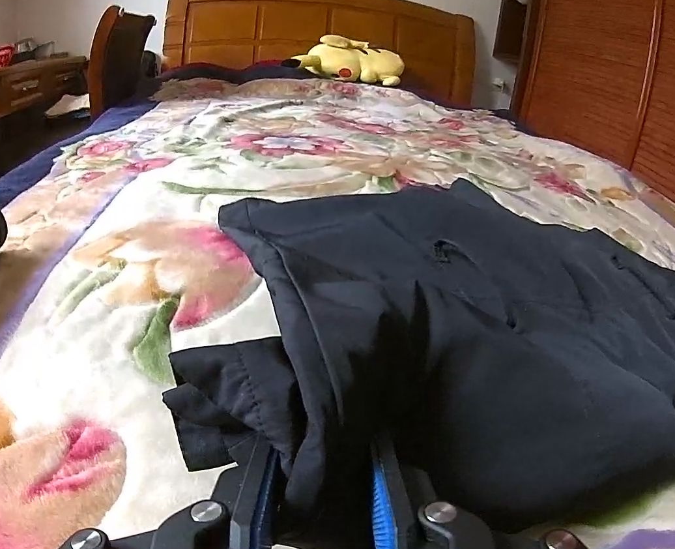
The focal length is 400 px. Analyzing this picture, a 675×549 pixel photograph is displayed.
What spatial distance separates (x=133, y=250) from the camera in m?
0.286

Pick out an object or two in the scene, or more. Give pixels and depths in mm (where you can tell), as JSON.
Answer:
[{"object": "flowered blanket", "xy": [86, 356], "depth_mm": 184}, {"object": "wooden headboard", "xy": [322, 24], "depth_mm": 1551}, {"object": "large black garment", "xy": [530, 344]}, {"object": "yellow plush toy", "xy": [348, 60], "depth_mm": 1451}]

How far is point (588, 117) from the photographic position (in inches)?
45.94

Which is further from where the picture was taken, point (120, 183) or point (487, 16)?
point (487, 16)

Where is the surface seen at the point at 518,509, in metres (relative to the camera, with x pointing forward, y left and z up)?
(0.109, -0.063, -0.076)

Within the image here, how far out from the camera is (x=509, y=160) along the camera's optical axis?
2.648 ft

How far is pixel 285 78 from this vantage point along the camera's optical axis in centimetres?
139.4

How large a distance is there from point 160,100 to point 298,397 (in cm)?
129.4

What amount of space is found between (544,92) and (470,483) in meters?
1.739

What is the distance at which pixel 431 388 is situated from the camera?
5.06 inches

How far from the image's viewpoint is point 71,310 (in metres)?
0.216

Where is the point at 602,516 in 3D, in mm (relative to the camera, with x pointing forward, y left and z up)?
(123, -118, -98)

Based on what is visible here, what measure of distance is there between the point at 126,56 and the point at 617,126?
1587mm

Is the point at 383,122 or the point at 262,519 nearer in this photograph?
the point at 262,519

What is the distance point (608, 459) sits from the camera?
11.7 cm

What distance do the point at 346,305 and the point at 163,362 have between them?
0.116 m

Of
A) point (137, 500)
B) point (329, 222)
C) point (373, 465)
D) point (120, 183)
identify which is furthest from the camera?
point (120, 183)

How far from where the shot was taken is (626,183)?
0.738 metres
